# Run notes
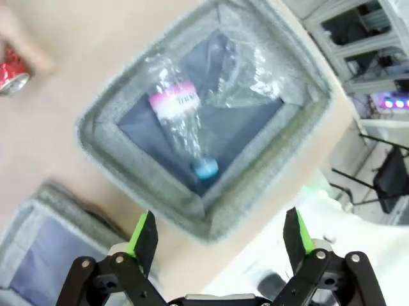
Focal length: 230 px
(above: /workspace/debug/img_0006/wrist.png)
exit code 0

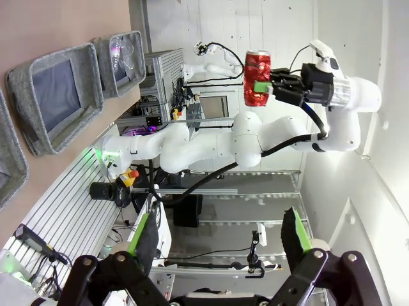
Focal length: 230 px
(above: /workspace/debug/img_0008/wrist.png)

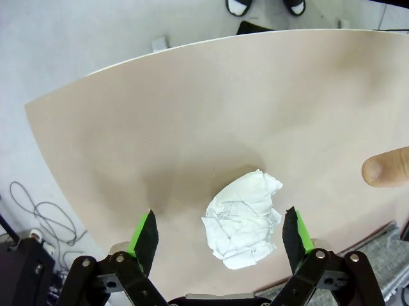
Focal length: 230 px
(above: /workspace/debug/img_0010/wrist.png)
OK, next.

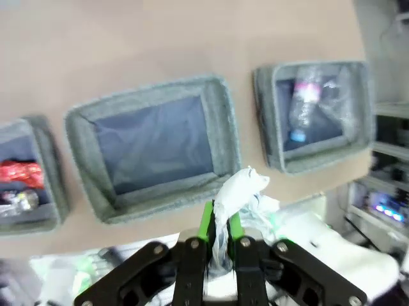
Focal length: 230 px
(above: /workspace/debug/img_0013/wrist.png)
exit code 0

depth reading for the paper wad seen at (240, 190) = 130 millimeters
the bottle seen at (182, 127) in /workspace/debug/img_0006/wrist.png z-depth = 269 millimeters
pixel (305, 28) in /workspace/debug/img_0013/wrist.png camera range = 464 millimeters
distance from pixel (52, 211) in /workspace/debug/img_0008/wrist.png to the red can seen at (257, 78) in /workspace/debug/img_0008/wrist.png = 762 millimeters
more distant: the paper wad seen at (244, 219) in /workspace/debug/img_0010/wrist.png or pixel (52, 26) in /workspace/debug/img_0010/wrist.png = pixel (52, 26) in /workspace/debug/img_0010/wrist.png
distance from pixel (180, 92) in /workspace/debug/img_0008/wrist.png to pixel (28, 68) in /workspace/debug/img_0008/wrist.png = 2184 millimeters
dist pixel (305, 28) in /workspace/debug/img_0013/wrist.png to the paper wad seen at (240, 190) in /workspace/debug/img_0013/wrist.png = 513 millimeters
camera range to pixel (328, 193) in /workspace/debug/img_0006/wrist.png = 557 millimeters
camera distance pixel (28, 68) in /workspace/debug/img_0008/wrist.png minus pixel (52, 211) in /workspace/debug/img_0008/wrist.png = -328 millimeters
